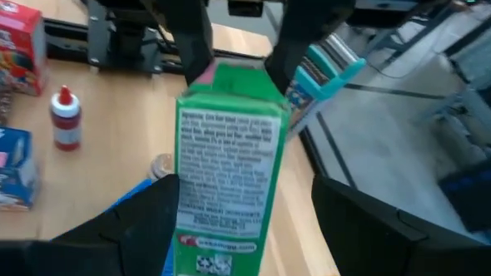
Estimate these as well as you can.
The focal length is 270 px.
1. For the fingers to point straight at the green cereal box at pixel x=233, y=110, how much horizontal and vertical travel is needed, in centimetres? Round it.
1 cm to the left / 3 cm up.
